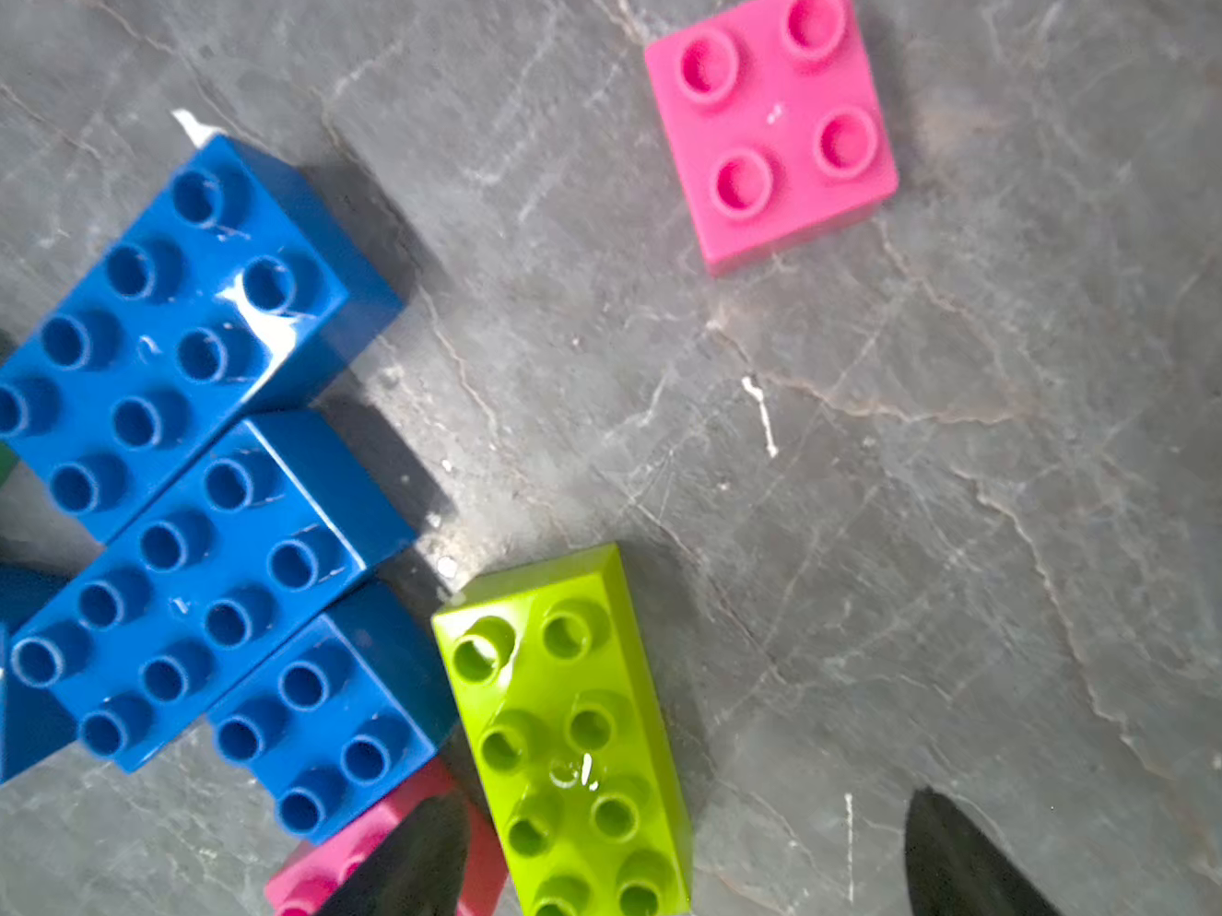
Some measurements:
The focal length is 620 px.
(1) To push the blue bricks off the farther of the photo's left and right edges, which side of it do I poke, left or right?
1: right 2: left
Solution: 2
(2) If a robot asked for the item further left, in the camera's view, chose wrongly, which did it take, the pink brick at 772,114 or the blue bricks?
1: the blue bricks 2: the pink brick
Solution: 2
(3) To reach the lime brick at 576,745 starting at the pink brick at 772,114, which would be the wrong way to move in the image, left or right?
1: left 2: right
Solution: 2
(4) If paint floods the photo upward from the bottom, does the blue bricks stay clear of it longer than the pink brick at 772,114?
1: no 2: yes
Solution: 1
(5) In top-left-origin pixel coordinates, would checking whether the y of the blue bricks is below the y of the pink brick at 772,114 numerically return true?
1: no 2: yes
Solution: 1
